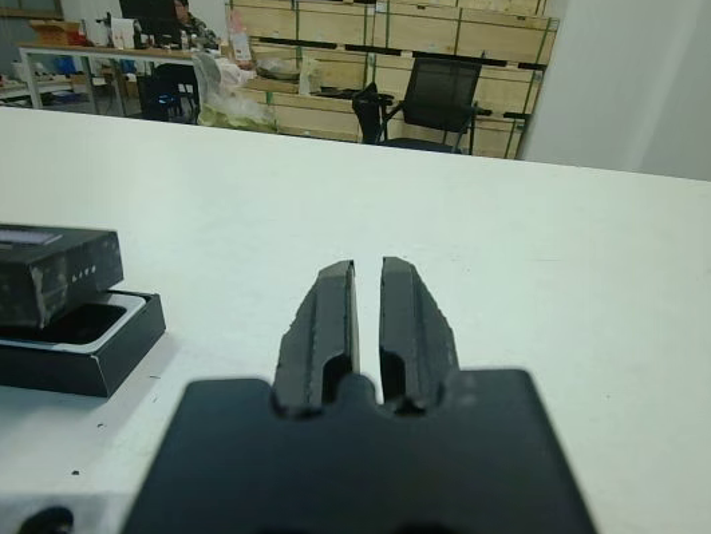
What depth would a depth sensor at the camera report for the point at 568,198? 0.46 m
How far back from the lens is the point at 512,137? 2.66 m
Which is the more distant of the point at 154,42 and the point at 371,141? the point at 154,42
